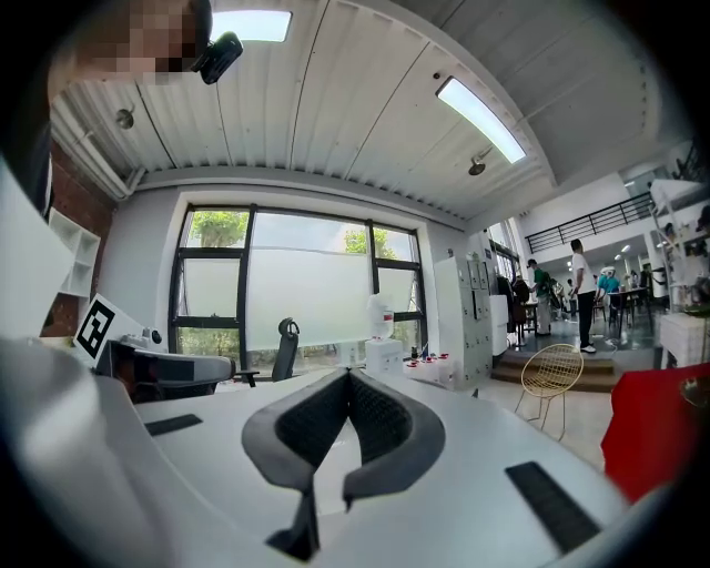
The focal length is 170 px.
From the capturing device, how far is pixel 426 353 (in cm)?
243.0

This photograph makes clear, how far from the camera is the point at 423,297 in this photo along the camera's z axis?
2625mm

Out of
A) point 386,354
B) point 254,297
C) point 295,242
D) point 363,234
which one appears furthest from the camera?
point 363,234

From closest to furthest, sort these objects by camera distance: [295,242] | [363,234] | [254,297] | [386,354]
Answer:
[386,354] < [254,297] < [295,242] < [363,234]

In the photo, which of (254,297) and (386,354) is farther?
(254,297)

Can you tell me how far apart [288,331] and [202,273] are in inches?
54.35

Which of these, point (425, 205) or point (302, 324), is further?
point (425, 205)

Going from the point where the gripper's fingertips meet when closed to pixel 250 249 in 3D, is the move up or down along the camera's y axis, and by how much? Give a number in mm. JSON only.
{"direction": "up", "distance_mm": 495}

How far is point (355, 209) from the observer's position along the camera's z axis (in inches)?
86.78

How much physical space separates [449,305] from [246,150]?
124.19 inches

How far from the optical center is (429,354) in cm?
242.1

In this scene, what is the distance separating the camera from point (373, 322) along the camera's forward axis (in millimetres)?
1674

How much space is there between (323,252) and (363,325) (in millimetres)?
1122

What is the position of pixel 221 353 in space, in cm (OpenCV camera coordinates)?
(-149.3, 77.0, 155.4)

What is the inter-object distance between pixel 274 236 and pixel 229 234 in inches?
23.16

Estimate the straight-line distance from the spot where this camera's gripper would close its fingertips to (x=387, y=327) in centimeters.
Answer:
163.0

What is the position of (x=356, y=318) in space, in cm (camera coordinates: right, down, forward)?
(6.1, 44.3, 221.7)

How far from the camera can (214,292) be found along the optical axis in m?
1.622

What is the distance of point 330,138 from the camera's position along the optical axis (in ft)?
4.466

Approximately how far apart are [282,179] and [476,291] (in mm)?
3017

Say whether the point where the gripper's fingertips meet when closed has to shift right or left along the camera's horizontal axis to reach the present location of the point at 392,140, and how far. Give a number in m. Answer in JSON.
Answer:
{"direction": "right", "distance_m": 0.423}

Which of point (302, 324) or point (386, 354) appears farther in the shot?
point (302, 324)

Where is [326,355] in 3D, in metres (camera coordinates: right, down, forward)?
(-0.319, 0.876, 2.008)

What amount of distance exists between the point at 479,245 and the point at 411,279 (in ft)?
7.049

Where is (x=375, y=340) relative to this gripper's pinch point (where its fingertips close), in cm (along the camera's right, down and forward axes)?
(24.8, 50.4, 156.5)

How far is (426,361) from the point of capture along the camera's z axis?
6.465ft

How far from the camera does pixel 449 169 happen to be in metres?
1.715
